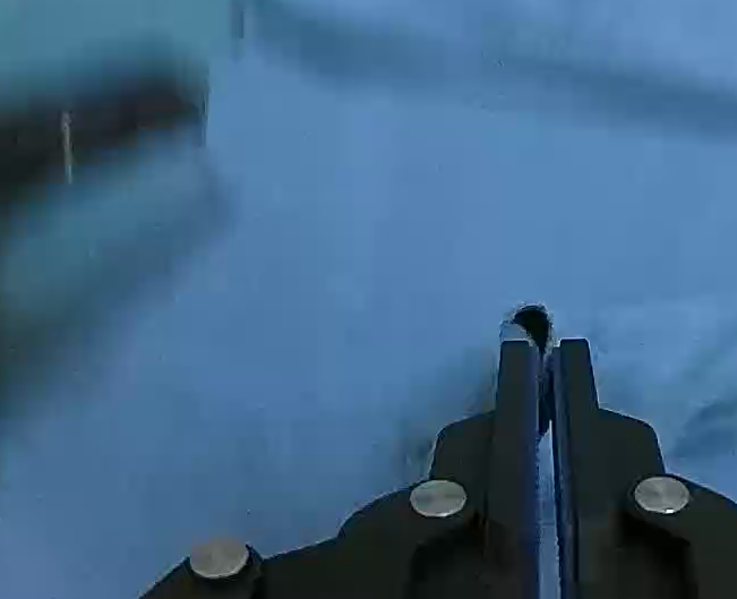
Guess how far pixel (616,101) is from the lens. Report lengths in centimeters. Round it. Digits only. 20
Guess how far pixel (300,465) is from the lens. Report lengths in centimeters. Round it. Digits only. 19
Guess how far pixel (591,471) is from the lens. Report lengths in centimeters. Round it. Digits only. 9
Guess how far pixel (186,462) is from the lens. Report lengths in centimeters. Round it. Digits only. 21
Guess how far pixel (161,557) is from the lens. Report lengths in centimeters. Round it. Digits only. 20
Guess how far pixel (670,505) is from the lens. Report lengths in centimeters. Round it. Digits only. 7
